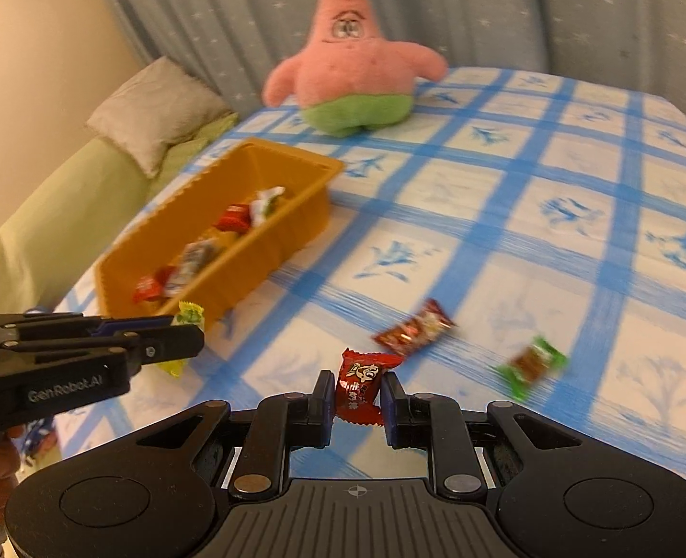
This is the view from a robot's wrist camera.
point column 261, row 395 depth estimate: 25.7 centimetres
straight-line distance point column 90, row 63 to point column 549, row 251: 181.0 centimetres
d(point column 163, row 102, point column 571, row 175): 132.0 centimetres
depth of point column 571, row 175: 29.4 centimetres
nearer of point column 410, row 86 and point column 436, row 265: point column 436, row 265
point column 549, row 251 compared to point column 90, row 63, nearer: point column 549, row 251
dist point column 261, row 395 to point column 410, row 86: 41.2 centimetres
